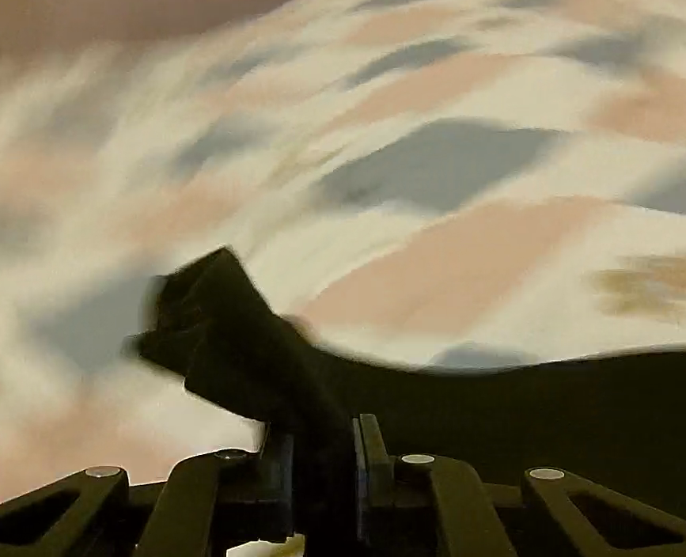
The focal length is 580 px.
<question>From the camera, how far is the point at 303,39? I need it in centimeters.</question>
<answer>86.6 cm</answer>
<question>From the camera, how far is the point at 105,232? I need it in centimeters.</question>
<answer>53.8 cm</answer>
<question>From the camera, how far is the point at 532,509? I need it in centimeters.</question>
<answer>8.2 cm</answer>
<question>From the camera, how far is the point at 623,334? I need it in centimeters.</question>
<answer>27.7 cm</answer>
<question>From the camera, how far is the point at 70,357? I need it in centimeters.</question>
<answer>40.3 cm</answer>
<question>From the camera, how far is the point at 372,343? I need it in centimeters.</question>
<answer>34.4 cm</answer>
